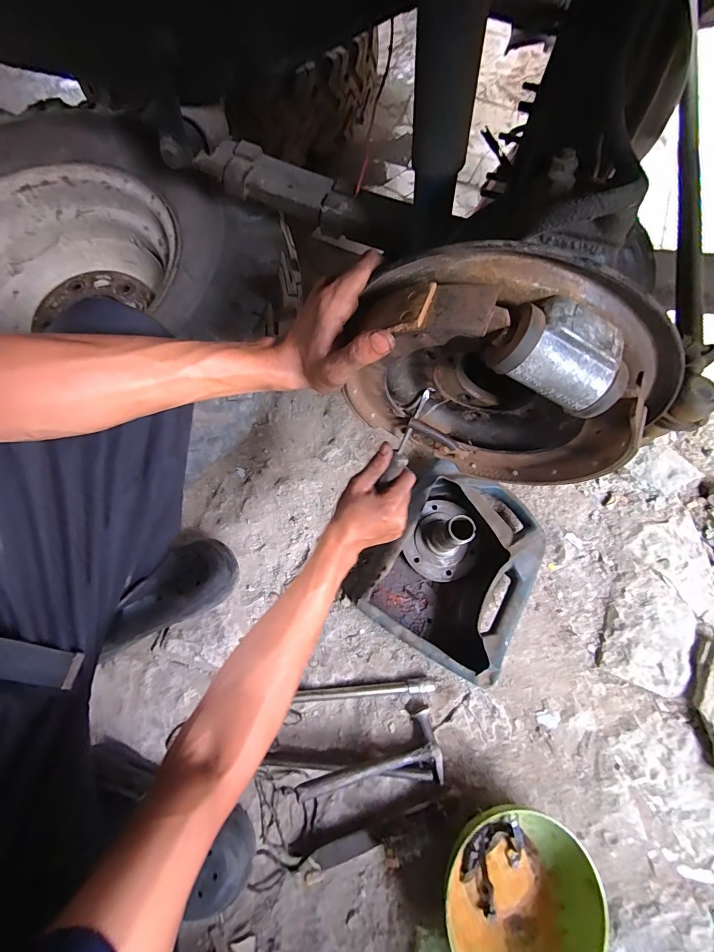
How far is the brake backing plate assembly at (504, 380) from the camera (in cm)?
32.8
